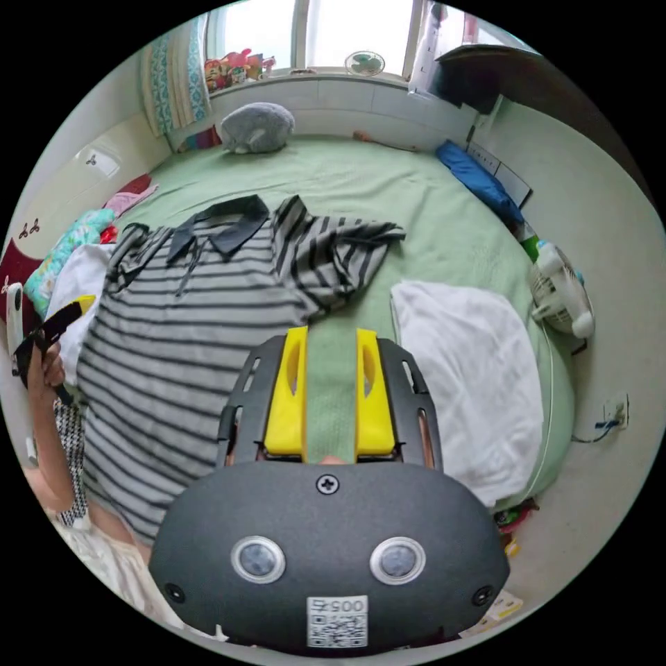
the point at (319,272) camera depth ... 32.2 centimeters
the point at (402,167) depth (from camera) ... 62.7 centimeters
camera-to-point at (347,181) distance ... 52.7 centimeters
